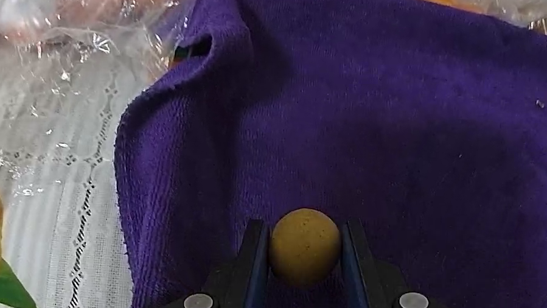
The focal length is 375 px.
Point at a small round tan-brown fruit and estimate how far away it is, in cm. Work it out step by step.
Location: (305, 247)
Opposite edges: (300, 286), (309, 209)
Span in pixels = √((309 − 300)² + (286 − 209)²) = 78 px
Physical span ≈ 2.4 cm
Depth = focal length × physical span ÷ span in pixels = 375 × 2.4 ÷ 78 = 11.5 cm
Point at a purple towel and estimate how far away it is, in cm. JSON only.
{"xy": [431, 109], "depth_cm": 19.5}
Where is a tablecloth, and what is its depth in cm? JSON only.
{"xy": [41, 241], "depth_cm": 12.2}
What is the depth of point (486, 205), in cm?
16.4
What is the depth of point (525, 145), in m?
0.194
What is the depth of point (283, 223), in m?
0.114
